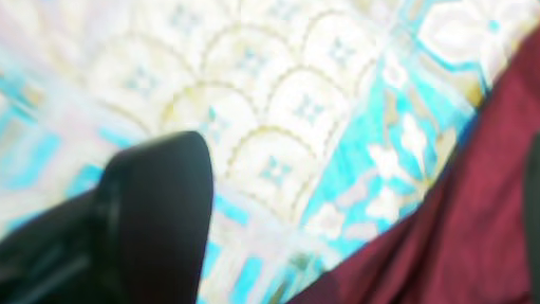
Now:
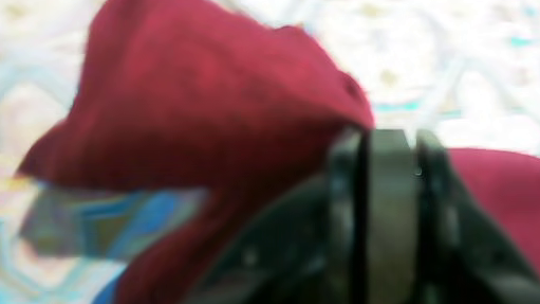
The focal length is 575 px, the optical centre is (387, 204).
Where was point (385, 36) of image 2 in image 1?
out of view
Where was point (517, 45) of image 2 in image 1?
out of view
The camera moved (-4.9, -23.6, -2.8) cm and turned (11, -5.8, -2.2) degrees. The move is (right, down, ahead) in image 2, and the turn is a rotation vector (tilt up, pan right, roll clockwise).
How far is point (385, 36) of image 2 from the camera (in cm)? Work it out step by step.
Same point in image 1: out of view, so can't triangulate
Depth by eye ≈ 34.3 cm
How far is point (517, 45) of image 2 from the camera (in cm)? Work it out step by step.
Same point in image 1: out of view, so can't triangulate
Depth by eye ≈ 38.3 cm
